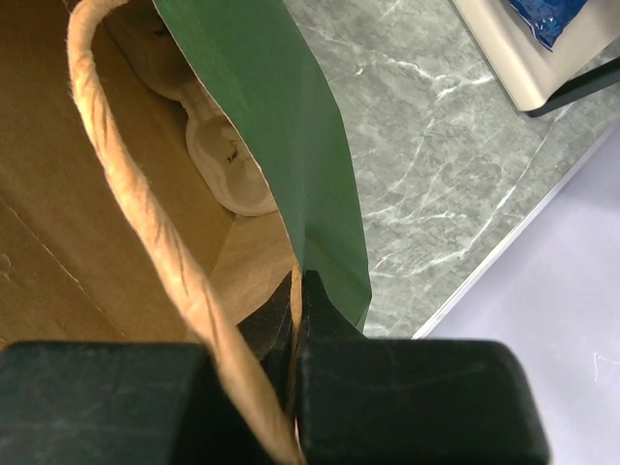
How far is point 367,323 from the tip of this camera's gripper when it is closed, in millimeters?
328

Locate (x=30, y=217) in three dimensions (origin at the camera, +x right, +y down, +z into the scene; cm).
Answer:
(-14.4, -0.6, 19.0)

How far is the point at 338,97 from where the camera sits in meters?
0.36

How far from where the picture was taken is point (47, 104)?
20.5 centimetres

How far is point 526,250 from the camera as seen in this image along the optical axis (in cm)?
46.5

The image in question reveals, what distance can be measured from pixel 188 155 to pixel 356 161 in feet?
0.54

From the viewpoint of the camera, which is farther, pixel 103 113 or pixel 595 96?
pixel 595 96

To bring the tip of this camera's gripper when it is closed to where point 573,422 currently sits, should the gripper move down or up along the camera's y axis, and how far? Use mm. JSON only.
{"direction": "down", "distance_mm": 154}

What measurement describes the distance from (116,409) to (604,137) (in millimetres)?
551

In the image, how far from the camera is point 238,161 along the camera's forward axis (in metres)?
0.33

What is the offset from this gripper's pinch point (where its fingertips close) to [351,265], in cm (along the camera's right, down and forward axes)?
(2.3, 0.0, 4.9)

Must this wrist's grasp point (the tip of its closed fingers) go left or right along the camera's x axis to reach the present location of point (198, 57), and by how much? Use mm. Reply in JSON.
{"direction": "left", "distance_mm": 25}

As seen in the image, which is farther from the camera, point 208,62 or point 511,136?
point 511,136

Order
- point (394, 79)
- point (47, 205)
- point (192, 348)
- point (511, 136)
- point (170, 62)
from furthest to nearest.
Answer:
point (511, 136), point (394, 79), point (170, 62), point (47, 205), point (192, 348)

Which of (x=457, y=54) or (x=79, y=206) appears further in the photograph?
(x=457, y=54)

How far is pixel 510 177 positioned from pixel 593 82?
0.383 ft

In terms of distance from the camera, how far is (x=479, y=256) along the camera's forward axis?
1.490ft

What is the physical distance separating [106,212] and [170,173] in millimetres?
82

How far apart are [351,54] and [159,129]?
18.5cm

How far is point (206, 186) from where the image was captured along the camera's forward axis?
0.33 metres

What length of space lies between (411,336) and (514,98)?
0.968ft

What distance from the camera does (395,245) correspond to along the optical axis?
16.86 inches

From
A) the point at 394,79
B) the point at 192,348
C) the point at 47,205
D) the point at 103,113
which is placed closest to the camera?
the point at 192,348

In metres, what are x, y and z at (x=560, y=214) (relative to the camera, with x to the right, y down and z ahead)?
(0.296, -0.019, 0.460)

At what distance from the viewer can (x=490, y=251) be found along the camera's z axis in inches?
17.92

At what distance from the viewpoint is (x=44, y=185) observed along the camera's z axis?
0.20 metres

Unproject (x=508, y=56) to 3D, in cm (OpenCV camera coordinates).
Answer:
(18.0, -16.4, 35.6)
